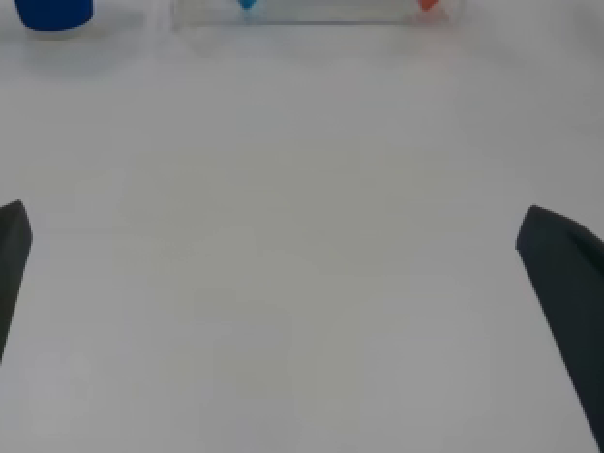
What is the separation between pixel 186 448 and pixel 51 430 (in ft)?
0.18

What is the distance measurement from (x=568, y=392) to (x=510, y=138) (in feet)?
0.64

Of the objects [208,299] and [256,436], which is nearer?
[256,436]

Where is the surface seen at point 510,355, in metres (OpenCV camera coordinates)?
(0.090, 0.057, 0.285)

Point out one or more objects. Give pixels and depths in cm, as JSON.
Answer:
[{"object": "table", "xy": [256, 252], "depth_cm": 32.0}]

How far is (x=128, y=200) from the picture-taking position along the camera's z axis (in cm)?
34.3

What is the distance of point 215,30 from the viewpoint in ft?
1.67

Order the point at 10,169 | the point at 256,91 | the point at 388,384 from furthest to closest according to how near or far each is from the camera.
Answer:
the point at 256,91
the point at 10,169
the point at 388,384

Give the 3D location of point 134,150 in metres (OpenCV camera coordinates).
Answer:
(-0.104, -0.047, 0.379)

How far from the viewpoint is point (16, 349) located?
261 millimetres

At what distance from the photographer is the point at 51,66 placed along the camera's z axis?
0.45 meters

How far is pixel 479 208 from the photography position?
1.187ft

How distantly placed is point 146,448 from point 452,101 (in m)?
0.32

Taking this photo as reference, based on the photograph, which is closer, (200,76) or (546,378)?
(546,378)

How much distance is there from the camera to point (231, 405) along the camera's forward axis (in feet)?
0.82

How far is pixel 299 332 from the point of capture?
283 millimetres

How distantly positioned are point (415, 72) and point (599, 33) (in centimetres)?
17.5

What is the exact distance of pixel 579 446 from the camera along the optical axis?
0.25 meters
